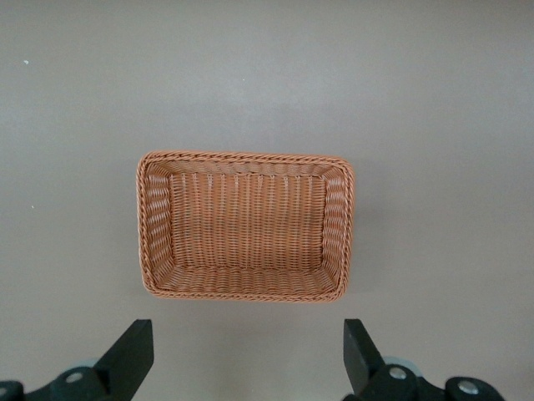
Query: fingertips—the brown basket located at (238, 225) distance, in cm? Digits only.
Result: 41.5
